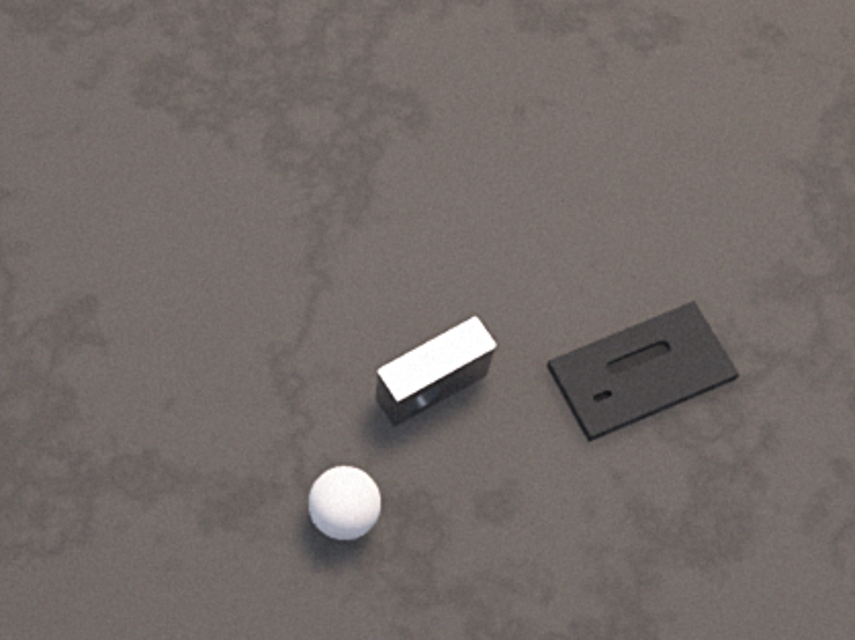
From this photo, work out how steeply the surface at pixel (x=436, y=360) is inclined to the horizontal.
0°

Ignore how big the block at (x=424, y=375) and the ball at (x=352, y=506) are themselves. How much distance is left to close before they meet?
4.0 centimetres

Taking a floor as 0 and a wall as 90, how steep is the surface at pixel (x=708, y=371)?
1°

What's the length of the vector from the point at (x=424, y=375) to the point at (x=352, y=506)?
8.4 centimetres

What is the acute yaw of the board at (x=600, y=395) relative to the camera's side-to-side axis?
25°

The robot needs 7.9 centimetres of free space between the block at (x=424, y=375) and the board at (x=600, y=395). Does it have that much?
No

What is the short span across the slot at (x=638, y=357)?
0.9 centimetres

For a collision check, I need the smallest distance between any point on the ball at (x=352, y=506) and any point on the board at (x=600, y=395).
12.7 centimetres

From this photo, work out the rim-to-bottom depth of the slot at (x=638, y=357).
0.6 centimetres

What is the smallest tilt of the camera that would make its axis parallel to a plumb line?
25°

